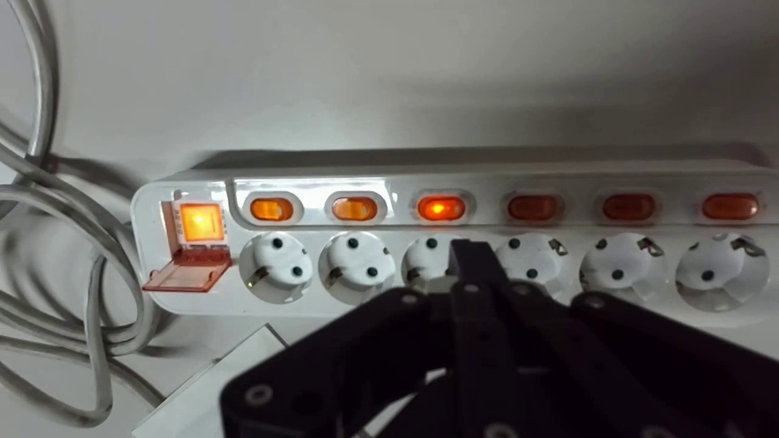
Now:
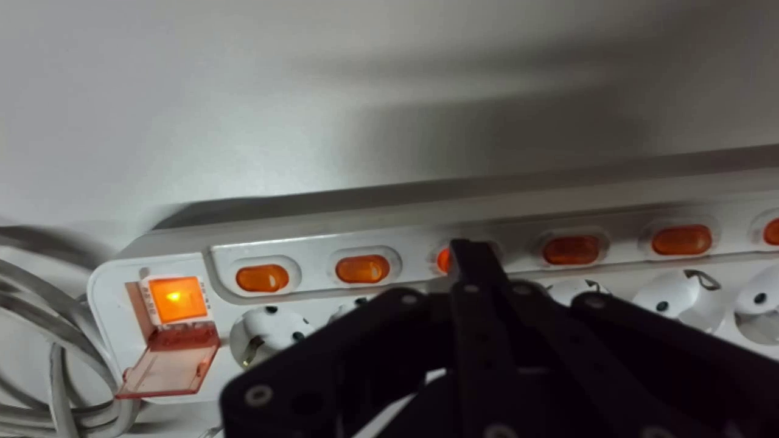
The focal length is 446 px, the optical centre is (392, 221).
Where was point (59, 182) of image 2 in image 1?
[120, 124]
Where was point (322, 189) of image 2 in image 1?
[331, 148]
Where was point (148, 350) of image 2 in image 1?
[172, 263]
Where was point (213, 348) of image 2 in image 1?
[225, 265]
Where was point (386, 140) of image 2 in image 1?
[388, 110]
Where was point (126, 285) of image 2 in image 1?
[162, 203]
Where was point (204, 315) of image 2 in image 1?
[221, 239]
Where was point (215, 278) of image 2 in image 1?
[234, 206]
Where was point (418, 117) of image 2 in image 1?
[416, 91]
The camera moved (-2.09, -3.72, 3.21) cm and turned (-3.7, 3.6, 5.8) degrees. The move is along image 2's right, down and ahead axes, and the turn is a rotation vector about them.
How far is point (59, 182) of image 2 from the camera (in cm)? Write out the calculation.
In image 1: (120, 124)
Lens distortion: small
With the camera's turn undone = (120, 124) rotated by (3.7, -3.6, -5.8) degrees = (65, 120)
Parallax in y = 120 - 182 = -62 px
Pixels from centre = 120 - 221 = -101 px
Depth = (focal length · move down - pixels from centre · move ahead) / parallax = (446 · (-3.72) - (-101) · 3.21) / (-62) = (-1659.12 - (-324.21)) / (-62) = -1334.91 / (-62) = 21.5 cm
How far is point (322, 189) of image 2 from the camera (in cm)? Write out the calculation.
In image 1: (331, 148)
Lens distortion: small
With the camera's turn undone = (331, 148) rotated by (3.7, -3.6, -5.8) degrees = (293, 125)
Parallax in y = 125 - 189 = -64 px
Pixels from centre = 125 - 221 = -96 px
Depth = (focal length · move down - pixels from centre · move ahead) / parallax = (446 · (-3.72) - (-96) · 3.21) / (-64) = (-1659.12 - (-308.16)) / (-64) = -1350.96 / (-64) = 21.1 cm
